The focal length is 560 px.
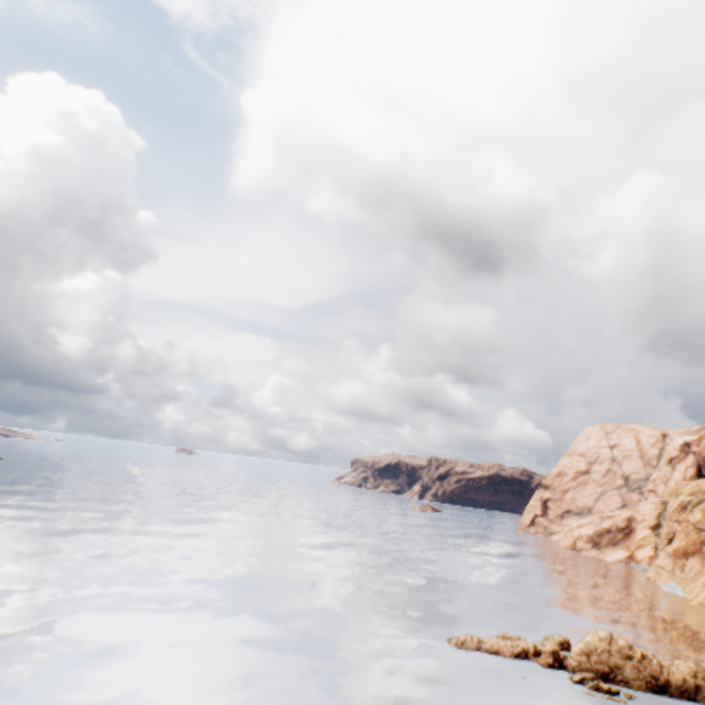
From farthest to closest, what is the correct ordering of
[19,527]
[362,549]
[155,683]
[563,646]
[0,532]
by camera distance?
[362,549] > [19,527] > [0,532] > [563,646] > [155,683]

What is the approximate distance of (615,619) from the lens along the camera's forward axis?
47098mm

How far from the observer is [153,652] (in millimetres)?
29436

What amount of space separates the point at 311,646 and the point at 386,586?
19452 millimetres

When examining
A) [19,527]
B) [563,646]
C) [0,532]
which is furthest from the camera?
[19,527]

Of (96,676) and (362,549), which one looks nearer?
(96,676)

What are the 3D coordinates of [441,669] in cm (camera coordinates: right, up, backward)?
(531, -1852, -3076)

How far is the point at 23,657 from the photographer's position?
27290 mm

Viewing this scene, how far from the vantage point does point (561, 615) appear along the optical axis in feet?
152

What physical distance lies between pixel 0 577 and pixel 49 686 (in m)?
19.7

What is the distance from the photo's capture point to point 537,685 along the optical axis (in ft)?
97.1

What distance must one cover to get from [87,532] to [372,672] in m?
42.6

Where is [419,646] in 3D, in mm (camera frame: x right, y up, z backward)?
(4437, -19045, -34274)

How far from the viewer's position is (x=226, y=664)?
93.9 ft

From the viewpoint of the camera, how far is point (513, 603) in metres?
49.0

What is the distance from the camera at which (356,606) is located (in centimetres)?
4214

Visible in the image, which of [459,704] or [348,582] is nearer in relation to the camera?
[459,704]

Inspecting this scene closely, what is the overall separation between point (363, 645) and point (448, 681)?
6455mm

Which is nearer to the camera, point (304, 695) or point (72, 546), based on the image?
point (304, 695)

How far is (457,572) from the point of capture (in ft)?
202

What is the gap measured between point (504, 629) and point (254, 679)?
21519 millimetres

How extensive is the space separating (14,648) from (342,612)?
20565 millimetres

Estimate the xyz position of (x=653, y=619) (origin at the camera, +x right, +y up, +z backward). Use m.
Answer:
(28.67, -25.34, -48.52)
